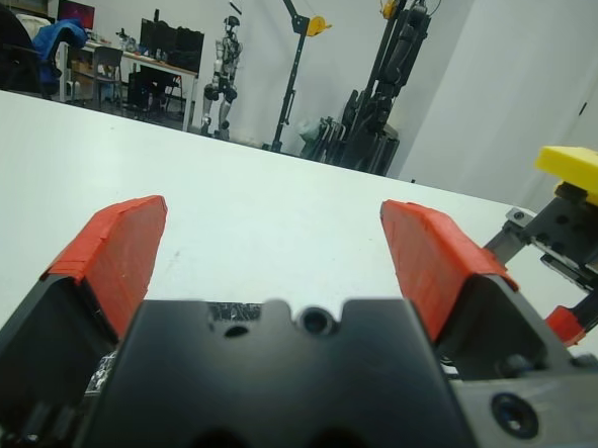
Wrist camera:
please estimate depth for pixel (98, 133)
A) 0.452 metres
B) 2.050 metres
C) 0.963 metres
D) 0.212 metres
A) 0.452 metres
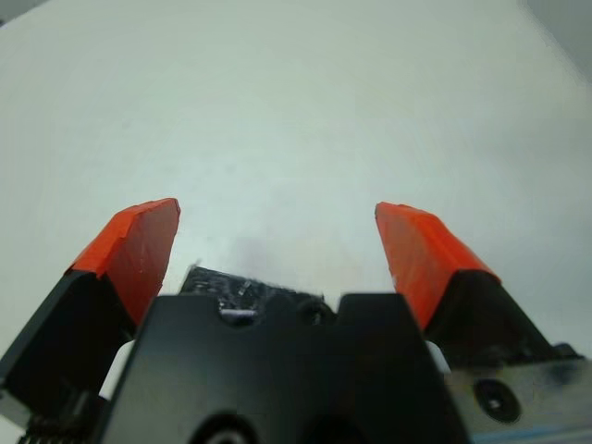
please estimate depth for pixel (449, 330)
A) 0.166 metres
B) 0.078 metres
B) 0.078 metres
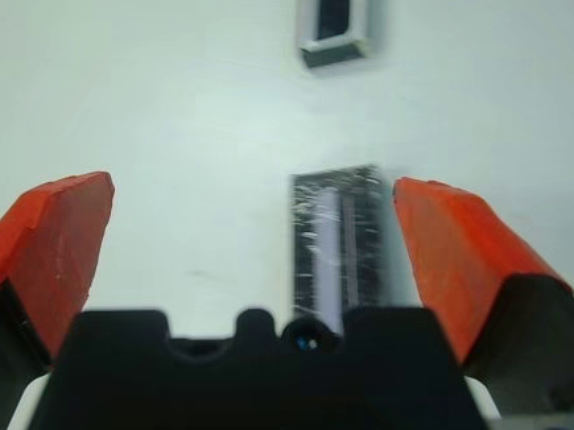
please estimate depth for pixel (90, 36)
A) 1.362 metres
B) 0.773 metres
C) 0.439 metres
C) 0.439 metres
